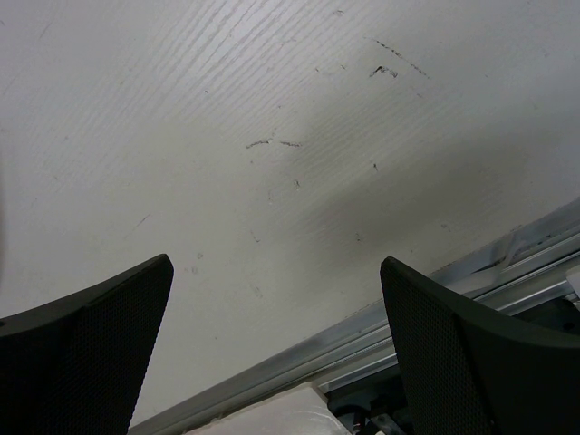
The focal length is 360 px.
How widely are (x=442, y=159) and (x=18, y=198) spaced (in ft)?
1.063

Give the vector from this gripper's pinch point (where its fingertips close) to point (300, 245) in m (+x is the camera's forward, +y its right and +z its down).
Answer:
(0.101, 0.013, -0.001)

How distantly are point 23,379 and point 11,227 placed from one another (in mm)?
305

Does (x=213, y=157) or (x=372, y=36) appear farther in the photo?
(x=213, y=157)

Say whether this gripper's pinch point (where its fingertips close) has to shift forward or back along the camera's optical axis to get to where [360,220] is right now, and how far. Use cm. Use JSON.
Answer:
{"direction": "forward", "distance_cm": 8.3}

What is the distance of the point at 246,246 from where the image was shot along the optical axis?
26.0cm

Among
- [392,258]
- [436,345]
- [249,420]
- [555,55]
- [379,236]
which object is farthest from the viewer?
[249,420]

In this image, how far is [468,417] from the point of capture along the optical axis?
78 mm

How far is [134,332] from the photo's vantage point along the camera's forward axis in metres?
0.115

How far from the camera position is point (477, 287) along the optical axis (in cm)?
24.6

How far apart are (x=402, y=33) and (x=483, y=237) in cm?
13.0

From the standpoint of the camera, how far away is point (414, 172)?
0.213 metres

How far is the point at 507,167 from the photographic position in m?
0.201

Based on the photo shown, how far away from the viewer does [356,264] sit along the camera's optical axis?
0.808ft

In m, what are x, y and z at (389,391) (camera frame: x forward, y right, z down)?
(0.286, 0.080, 0.137)

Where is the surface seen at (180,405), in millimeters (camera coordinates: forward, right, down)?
(353, -110, 183)

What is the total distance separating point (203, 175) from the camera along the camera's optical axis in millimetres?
244

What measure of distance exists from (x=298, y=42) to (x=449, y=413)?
0.621 feet

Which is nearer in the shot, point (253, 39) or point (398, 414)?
point (253, 39)

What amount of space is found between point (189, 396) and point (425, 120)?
1.050ft

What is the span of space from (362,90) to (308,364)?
8.83 inches

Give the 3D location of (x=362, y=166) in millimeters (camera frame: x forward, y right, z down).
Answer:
(218, 44, -35)

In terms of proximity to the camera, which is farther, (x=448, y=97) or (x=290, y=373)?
(x=290, y=373)

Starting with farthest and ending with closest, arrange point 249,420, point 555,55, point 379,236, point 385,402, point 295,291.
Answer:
point 249,420
point 385,402
point 295,291
point 379,236
point 555,55

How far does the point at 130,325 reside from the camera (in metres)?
0.112

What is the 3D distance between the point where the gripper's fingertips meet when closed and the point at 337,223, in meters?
0.097

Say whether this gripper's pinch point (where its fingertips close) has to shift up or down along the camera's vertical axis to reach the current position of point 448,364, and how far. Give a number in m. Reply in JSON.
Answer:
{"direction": "down", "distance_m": 0.018}
